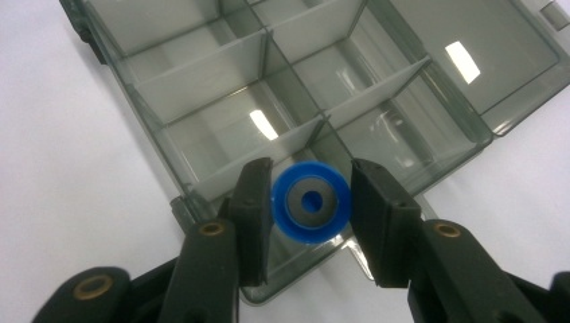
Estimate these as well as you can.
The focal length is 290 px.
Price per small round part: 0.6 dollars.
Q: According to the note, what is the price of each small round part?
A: Each small round part is priced at 0.6 dollars.
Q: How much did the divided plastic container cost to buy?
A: The photo doesn't show what the container cost, so I can't tell.
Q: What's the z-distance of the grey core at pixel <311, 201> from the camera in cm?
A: 9.0cm
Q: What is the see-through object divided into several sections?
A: A compartment box
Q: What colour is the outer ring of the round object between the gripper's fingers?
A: The outer ring is blue.
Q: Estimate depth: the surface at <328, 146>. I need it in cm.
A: 13.8cm
